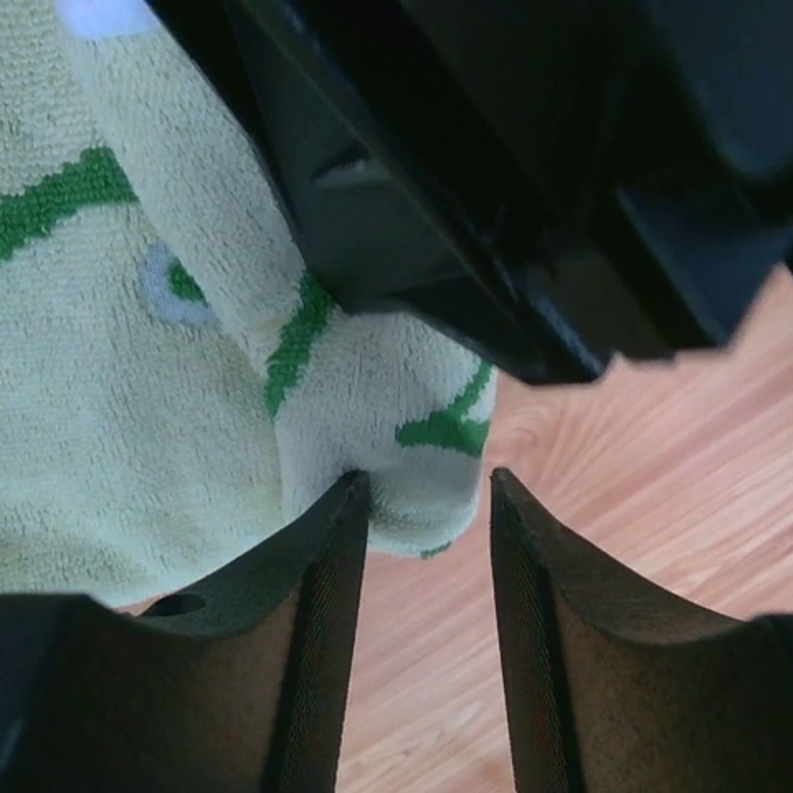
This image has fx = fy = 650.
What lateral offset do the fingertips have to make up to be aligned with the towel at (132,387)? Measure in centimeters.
5.9cm to the left.

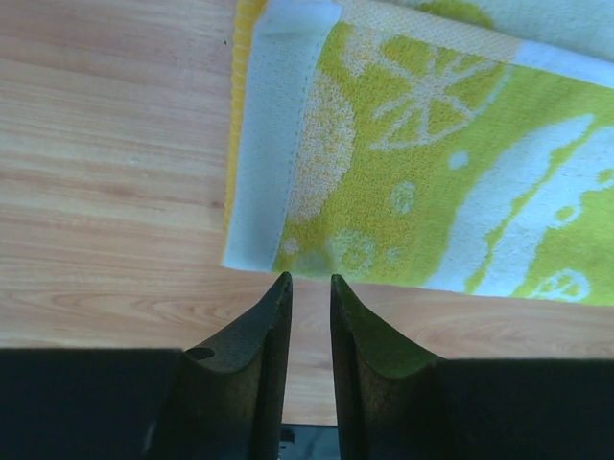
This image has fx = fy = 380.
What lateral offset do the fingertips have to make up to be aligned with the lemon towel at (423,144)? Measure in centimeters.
4.2cm to the right.

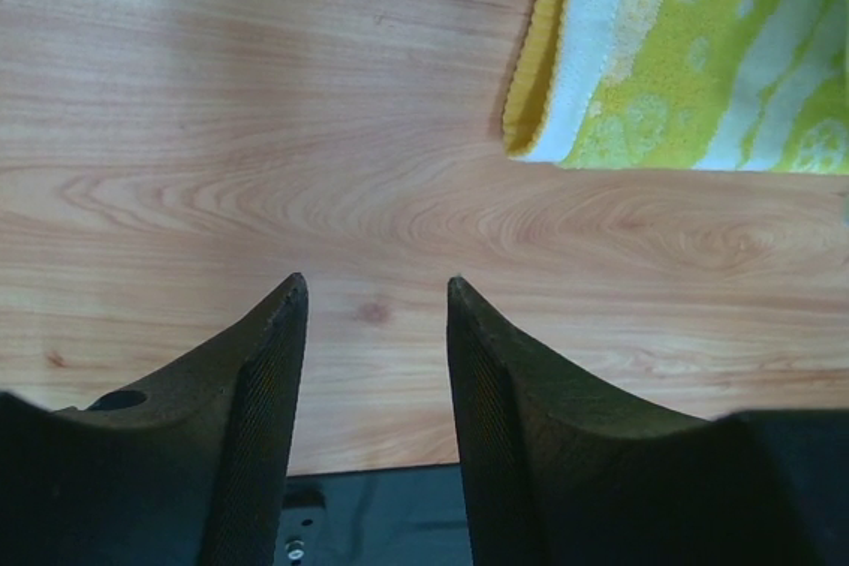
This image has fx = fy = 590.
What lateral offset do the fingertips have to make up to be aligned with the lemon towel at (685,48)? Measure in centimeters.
11.2cm to the right.

